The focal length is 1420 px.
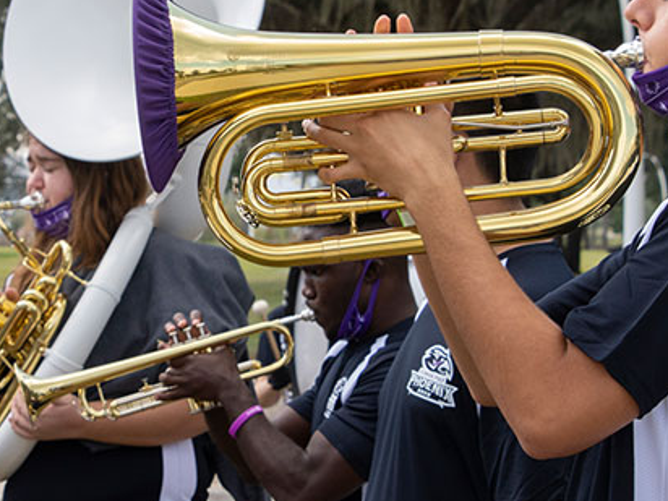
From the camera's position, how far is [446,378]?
8.12 ft

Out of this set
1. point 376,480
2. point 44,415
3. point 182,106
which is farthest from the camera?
point 44,415

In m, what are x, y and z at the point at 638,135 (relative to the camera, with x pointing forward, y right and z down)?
(1.99, 0.41, -0.16)

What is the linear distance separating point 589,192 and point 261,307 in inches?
74.4

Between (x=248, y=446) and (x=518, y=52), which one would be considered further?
(x=248, y=446)

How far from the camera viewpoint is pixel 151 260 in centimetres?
351

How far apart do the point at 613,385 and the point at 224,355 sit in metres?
1.30

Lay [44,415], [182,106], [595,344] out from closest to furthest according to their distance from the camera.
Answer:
[595,344]
[182,106]
[44,415]

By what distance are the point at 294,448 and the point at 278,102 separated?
1.08m

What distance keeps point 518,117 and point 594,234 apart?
64.0 m

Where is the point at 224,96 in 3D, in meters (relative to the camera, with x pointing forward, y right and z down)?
(2.12, -0.16, -0.23)

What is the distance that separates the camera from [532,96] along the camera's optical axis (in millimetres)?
2314

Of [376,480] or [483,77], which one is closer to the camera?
[483,77]

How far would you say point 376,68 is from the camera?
77.3 inches

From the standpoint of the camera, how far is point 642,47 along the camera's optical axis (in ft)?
6.49

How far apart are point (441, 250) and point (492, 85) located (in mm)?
280

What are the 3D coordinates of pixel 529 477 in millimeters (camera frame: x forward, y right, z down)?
(2325, 310, 363)

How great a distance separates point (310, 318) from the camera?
10.8 feet

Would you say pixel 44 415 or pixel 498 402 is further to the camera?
pixel 44 415

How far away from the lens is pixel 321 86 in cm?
201

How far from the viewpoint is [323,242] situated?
2.02 metres

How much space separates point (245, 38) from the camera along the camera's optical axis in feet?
6.95

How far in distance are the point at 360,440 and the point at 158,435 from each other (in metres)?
0.62
